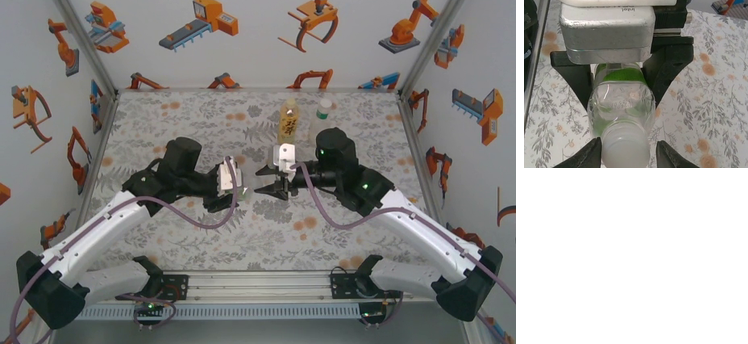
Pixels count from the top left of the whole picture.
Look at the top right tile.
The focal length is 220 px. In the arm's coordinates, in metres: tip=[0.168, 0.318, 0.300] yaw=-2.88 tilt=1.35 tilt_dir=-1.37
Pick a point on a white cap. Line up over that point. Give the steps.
White cap: at (625, 153)
Where the gripper would land: (628, 144)
Error right in the picture ≈ -0.002 m
Error up in the picture ≈ -0.007 m
Picture right, in the arm's axes = (cos(yaw), sin(yaw)) = (cos(-2.88), sin(-2.88)) = (-0.966, -0.259)
Picture up, in the arm's axes = (-sin(yaw), cos(yaw)) = (0.259, -0.966)
Move = error right * picture right + error up * picture up = -0.002 * (-0.966, -0.259) + (-0.007) * (0.259, -0.966) = (0.000, 0.007) m
Target = tip + move = (0.168, 0.318) + (0.000, 0.007) = (0.168, 0.325) m
Distance to move = sqrt(0.000^2 + 0.007^2) = 0.007 m
Lined up to begin with (within 0.02 m)? 0.007 < 0.02, so yes
